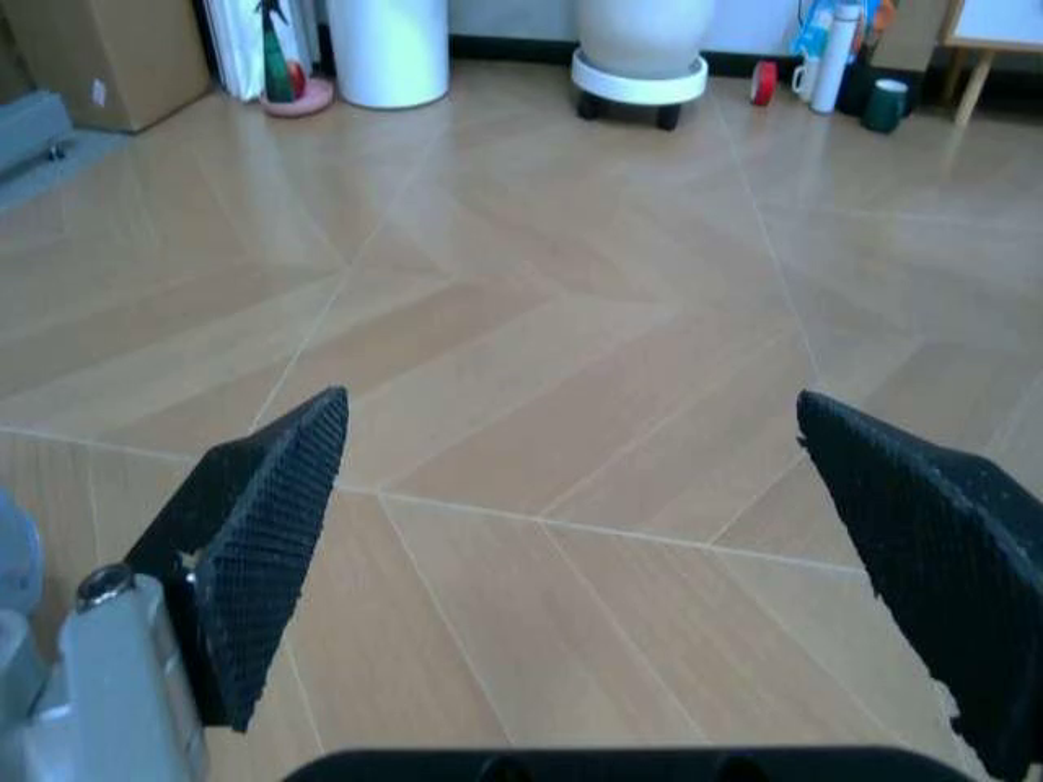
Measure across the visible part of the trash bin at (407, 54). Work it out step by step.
True size ≈ 32.8 cm
Edges: (334, 54), (447, 54)
Size in the image = 447 - 334 = 113 px
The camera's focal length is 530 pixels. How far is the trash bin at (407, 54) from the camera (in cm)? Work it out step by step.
Depth = focal length · true size / size in the image = 530 · 32.8 / 113 = 153.8 cm
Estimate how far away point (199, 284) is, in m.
0.945
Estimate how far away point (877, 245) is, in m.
1.081
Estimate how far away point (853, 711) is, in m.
0.497
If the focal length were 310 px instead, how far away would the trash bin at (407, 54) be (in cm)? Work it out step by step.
Depth = focal length · true size / size in the image = 310 · 32.8 / 113 = 90.0 cm
